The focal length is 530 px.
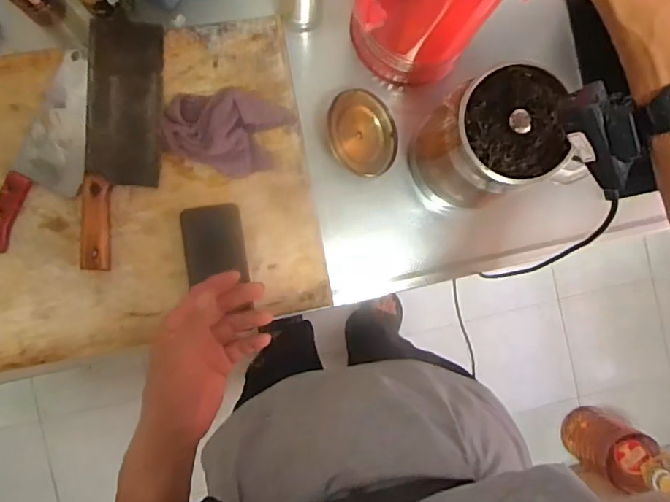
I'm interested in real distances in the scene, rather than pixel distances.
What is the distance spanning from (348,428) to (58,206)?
1.580ft

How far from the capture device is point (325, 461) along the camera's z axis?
49.1cm

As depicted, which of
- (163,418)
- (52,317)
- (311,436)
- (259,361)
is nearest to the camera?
(163,418)

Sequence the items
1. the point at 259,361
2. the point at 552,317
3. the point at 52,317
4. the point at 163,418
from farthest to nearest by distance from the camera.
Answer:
the point at 552,317 > the point at 259,361 > the point at 52,317 > the point at 163,418

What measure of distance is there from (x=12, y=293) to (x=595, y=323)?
1.45 meters

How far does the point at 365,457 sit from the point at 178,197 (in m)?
0.43

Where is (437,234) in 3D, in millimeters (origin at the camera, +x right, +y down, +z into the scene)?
(149, -24, 766)

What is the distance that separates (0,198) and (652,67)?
724 millimetres

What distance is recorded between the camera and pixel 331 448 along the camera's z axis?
50.1 cm

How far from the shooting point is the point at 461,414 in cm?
54.6

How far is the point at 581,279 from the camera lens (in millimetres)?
1528

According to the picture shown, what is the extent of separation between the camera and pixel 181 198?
0.72m

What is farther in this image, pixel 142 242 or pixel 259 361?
pixel 259 361

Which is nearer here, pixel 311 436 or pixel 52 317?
pixel 311 436

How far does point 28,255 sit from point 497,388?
1365 mm

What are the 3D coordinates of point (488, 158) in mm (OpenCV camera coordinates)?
(155, -93, 530)

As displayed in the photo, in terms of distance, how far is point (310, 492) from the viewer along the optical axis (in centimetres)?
47.3

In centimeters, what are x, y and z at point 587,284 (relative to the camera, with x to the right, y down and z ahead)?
(73.5, 9.9, 152.4)

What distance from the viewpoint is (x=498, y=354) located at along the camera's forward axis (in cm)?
162.9

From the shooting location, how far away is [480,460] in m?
0.49

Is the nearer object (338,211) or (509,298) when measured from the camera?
(338,211)

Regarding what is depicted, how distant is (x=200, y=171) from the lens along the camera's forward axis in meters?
0.71

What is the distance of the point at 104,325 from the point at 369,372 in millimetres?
359
